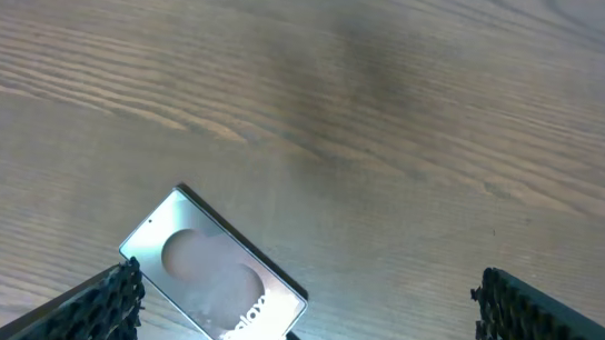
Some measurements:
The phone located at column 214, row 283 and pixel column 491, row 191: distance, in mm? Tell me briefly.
The phone located at column 214, row 283 and pixel column 491, row 191 are 280 mm apart.
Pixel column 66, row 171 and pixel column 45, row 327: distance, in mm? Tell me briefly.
Pixel column 66, row 171 and pixel column 45, row 327 are 335 mm apart.
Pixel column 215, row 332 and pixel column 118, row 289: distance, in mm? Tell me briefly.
Pixel column 215, row 332 and pixel column 118, row 289 are 264 mm apart.
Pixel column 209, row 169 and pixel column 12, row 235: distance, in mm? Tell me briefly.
Pixel column 209, row 169 and pixel column 12, row 235 are 184 mm apart.
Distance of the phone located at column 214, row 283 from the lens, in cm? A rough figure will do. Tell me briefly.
The range from the camera to the phone located at column 214, row 283 is 33 cm.
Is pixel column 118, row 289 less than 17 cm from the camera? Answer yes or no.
Yes.
